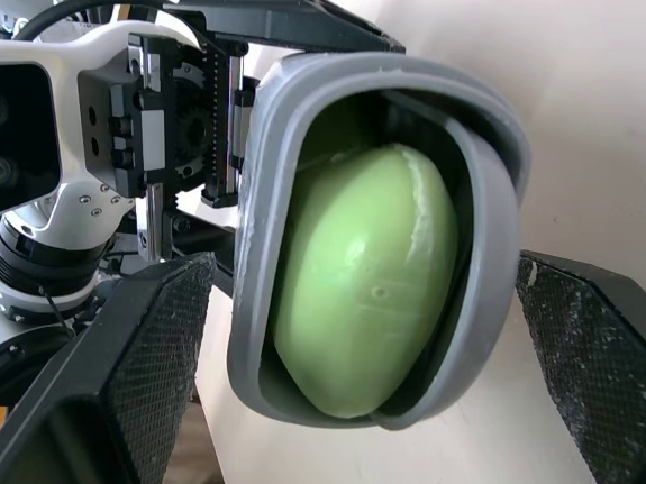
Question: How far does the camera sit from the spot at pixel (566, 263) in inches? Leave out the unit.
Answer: 3.1

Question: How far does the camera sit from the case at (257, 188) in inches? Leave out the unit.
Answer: 2.7

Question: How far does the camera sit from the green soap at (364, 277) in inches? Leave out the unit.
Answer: 2.5

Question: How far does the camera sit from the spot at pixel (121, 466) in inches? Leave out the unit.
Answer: 2.4

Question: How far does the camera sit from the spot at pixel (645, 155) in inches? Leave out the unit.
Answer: 3.8

